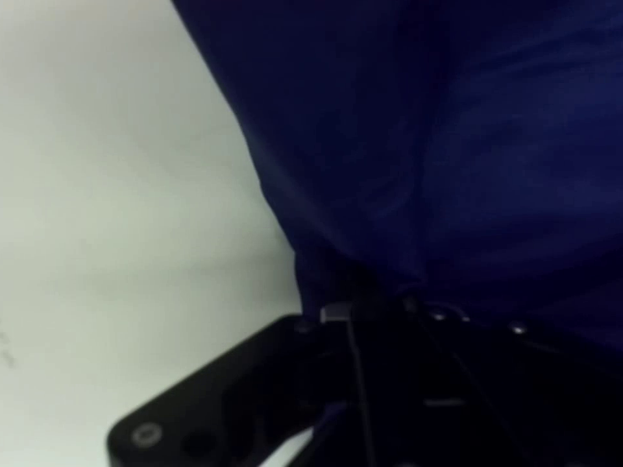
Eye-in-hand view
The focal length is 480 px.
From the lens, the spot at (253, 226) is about 19.0 centimeters away.
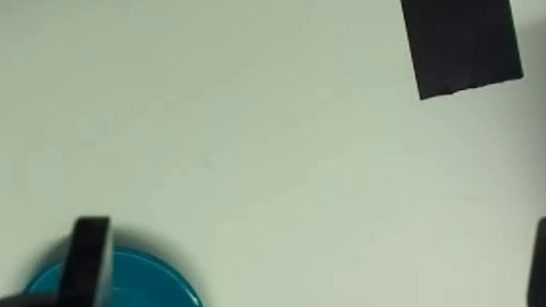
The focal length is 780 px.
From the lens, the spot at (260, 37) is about 38.3 centimeters away.
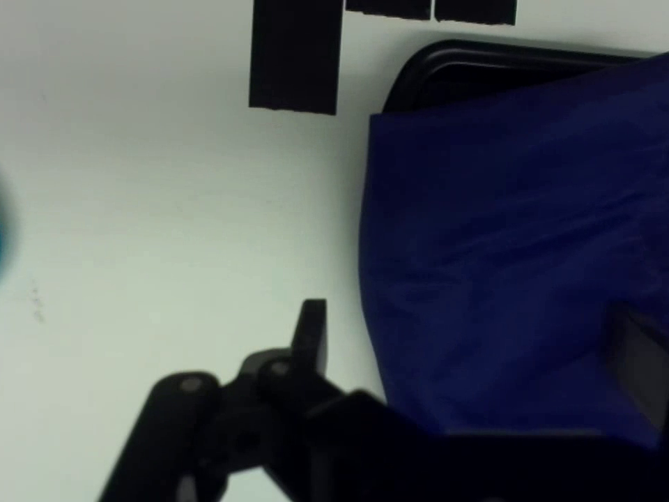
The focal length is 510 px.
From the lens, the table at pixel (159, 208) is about 30.1 centimeters away.
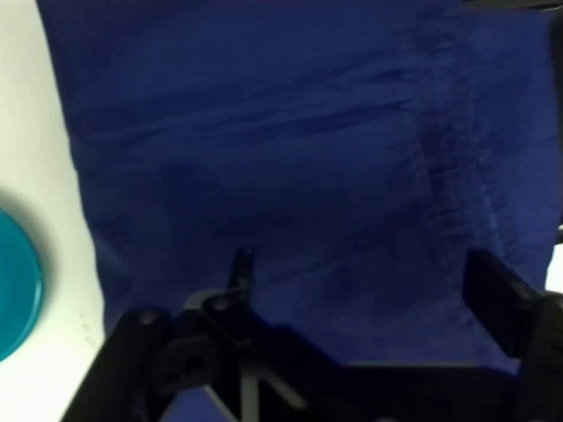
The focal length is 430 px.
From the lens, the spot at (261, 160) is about 19.0 centimeters away.
